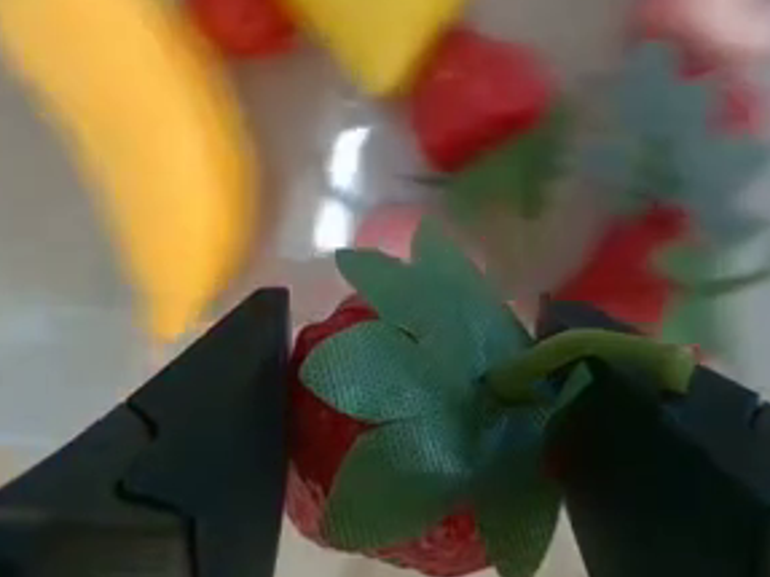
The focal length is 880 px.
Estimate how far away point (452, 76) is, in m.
0.181
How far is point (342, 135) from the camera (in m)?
0.208
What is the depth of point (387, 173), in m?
0.206
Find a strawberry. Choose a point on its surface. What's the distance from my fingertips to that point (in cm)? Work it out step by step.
Where the fingertips would meet: at (437, 326), depth ~ 10.9 cm
Strawberry: at (484, 87), depth ~ 17.7 cm
Ahead = object depth - fingertip depth = 17.7 - 10.9 = 6.8 cm
Right of the fingertips ~ 1.6 cm
Down from the fingertips ~ -3.7 cm
Distance = sqrt(ahead**2 + right**2 + down**2) = sqrt(6.8**2 + 1.6**2 + (-3.7)**2) = 7.9 cm
